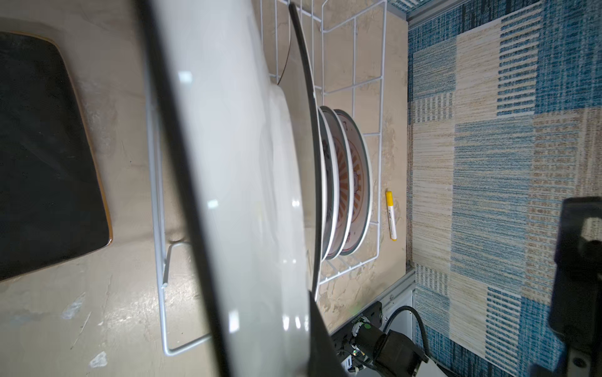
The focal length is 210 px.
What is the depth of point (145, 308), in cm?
27.4
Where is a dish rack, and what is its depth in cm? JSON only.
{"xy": [164, 255], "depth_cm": 28.1}
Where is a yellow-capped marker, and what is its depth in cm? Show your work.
Location: (387, 194)
Opposite edges: (388, 190), (394, 240)
Apparent span = √((394 − 388)² + (240 − 190)²) = 50 px
Actual span ≈ 14.4 cm
Depth = focal length × actual span ÷ apparent span = 210 × 14.4 ÷ 50 = 60.5 cm
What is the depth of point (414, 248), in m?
0.712
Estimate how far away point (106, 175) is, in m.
0.244
